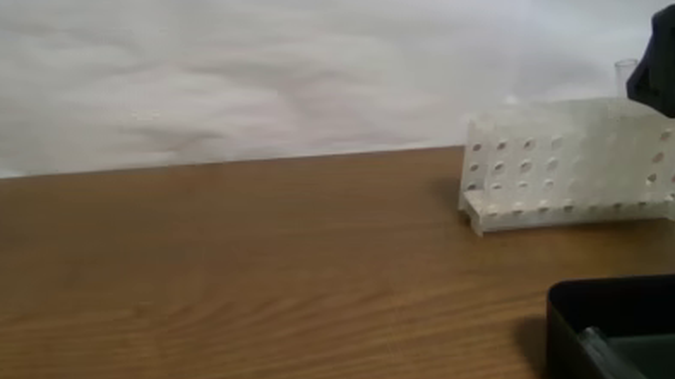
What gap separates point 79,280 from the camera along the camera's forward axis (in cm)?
42.3

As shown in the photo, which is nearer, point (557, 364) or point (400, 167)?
point (557, 364)

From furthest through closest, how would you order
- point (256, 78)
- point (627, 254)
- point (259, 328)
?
1. point (256, 78)
2. point (627, 254)
3. point (259, 328)

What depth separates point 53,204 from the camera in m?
0.540

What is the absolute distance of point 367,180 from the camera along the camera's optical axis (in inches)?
23.16

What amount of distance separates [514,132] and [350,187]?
17.3 cm

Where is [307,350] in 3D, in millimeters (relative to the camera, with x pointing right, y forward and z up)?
(-20, 358, -105)

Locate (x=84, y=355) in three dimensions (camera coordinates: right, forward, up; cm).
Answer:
(-17.0, 34.8, -11.2)

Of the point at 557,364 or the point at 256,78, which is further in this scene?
the point at 256,78

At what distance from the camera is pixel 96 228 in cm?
49.8

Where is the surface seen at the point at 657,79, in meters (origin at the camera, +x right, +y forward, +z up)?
(0.202, 0.389, 0.069)

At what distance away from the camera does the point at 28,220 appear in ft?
1.673

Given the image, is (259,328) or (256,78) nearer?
(259,328)

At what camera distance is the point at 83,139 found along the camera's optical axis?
0.596m

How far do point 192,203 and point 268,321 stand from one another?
0.204 meters

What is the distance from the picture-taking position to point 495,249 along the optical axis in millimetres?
473

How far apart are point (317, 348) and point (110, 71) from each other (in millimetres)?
385

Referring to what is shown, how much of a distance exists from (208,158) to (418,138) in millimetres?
243

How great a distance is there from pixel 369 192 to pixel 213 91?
0.201 m

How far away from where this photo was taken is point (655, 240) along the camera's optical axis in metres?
0.486

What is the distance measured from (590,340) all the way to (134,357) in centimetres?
28.8

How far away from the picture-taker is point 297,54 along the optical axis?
0.594 meters

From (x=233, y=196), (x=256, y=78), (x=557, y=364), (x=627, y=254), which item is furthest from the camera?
(x=256, y=78)
